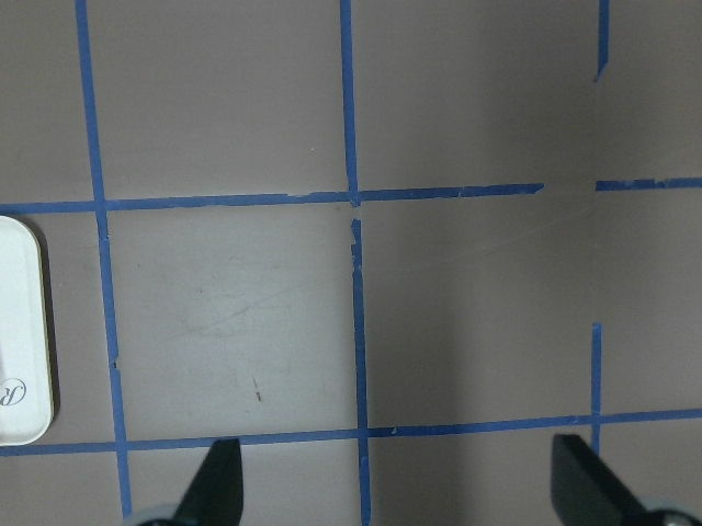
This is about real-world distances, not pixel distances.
**Question:** Please determine how far apart pixel [397, 134] and pixel [100, 269] are.
**Answer:** 0.314m

**Question:** Please determine how far apart pixel [512, 302] and pixel [518, 480] are.
**Answer:** 0.190m

**Question:** Please determine how far apart pixel [261, 114] and pixel [453, 214] are.
**Answer:** 0.207m

**Question:** Quick sanity check: pixel [100, 269] more than 0.2m out from the camera? True or false?
**Answer:** true

